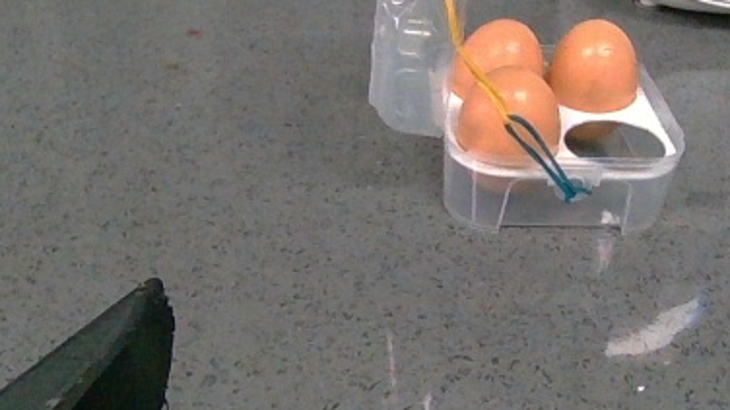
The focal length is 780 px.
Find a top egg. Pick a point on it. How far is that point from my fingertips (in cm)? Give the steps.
Where the fingertips would meet: at (485, 309), depth ≈ 10.2 cm
Top egg: at (595, 70), depth ≈ 34.5 cm
Ahead = object depth - fingertip depth = 34.5 - 10.2 = 24.3 cm
Right of the fingertips ≈ 7.0 cm
Down from the fingertips ≈ -5.5 cm
Straight-line distance = sqrt(ahead^2 + right^2 + down^2) = sqrt(24.3^2 + 7.0^2 + (-5.5)^2) = 25.9 cm
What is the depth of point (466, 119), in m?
0.31
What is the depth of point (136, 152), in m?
0.36
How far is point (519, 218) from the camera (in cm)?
32.1
